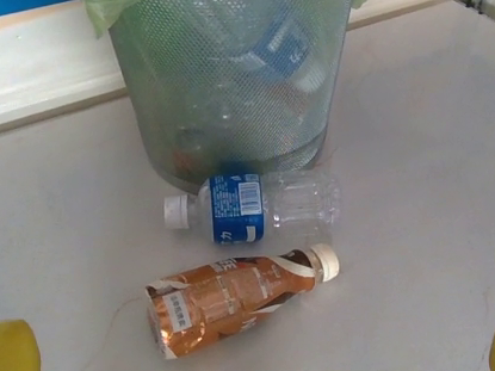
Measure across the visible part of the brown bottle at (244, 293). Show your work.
Actual size ≈ 5.2 cm
Endpoints: (233, 259), (254, 323)
Size in pixels = sqrt((254 - 233)^2 + (323 - 259)^2) = 67 px
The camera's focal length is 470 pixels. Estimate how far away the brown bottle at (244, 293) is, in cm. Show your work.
Depth = focal length * actual size / size in pixels = 470 * 5.2 / 67 = 36.5 cm
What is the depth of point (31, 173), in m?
0.522
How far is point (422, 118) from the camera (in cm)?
58.8
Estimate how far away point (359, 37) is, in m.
0.733
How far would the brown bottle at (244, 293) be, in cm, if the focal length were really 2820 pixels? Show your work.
Depth = focal length * actual size / size in pixels = 2820 * 5.2 / 67 = 218.9 cm
